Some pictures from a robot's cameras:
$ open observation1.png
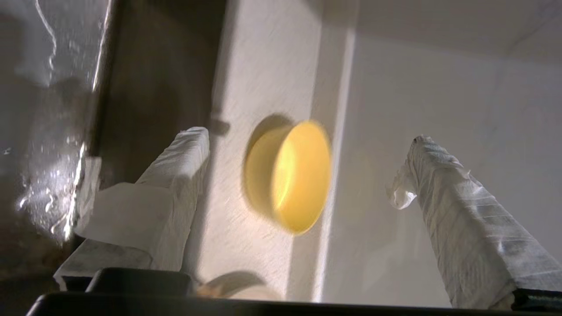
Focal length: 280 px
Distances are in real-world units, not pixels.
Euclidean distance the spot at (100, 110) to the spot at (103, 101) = 13 mm.
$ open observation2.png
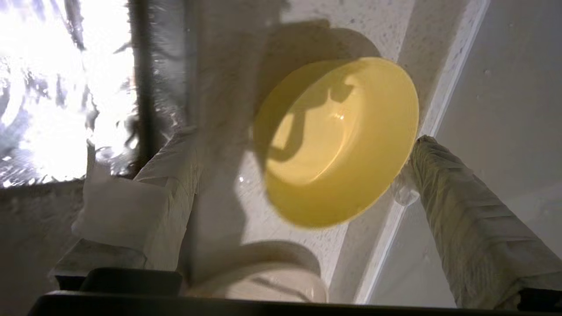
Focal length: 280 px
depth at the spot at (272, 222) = 253 mm.
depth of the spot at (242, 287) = 237 mm.
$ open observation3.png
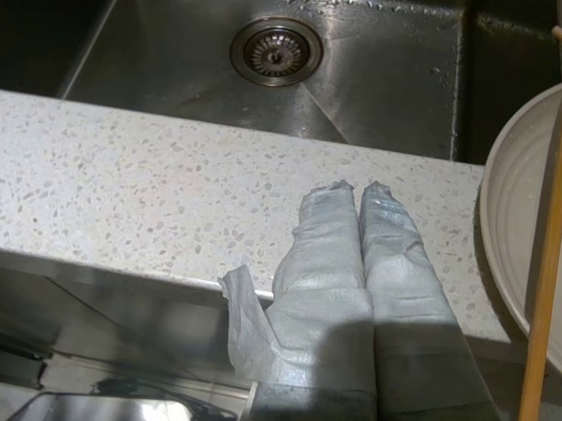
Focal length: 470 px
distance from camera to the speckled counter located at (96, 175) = 255 mm.
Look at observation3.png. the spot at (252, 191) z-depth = 246 mm.
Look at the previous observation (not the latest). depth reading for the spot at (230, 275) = 238 mm.
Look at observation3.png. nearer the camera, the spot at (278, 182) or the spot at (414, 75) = The spot at (278, 182).
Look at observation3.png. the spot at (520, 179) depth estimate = 237 mm.
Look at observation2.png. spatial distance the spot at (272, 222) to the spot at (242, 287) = 59 mm.
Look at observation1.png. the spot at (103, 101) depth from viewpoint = 380 mm.
